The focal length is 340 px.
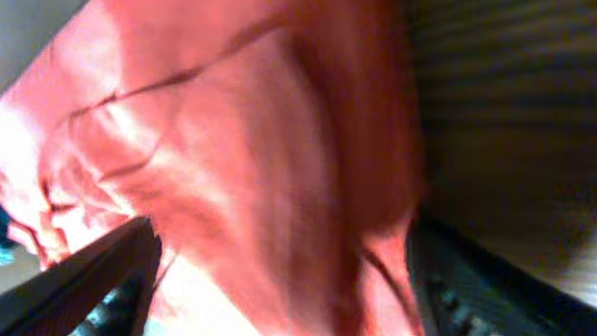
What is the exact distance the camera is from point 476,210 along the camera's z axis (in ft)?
0.27

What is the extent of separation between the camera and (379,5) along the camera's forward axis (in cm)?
7.5

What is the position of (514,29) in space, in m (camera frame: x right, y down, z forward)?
(0.040, -0.025, 0.064)

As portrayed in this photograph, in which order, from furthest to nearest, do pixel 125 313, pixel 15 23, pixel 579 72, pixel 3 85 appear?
pixel 3 85 > pixel 15 23 > pixel 125 313 > pixel 579 72

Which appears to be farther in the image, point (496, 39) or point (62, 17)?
point (62, 17)

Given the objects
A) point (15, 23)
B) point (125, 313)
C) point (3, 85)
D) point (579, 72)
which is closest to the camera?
point (579, 72)

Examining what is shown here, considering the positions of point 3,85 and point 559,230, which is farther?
point 3,85

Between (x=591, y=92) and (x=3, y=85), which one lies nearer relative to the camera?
(x=591, y=92)

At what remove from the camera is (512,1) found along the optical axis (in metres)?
0.06

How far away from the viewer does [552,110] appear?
65mm

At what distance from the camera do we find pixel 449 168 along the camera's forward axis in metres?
0.08

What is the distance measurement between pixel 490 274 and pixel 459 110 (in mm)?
35

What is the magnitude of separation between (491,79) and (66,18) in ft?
0.63

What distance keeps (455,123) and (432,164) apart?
0.039ft

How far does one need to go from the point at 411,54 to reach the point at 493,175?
0.03 m

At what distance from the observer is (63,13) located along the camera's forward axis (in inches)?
6.43

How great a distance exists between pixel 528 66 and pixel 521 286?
0.04 m

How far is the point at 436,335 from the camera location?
0.277 feet

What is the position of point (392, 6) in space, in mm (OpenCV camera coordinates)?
(20, -35, 74)

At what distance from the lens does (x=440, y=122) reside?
0.257ft

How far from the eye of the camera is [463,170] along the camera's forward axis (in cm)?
8.0

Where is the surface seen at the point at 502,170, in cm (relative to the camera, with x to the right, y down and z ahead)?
(4.4, 0.0, 7.5)
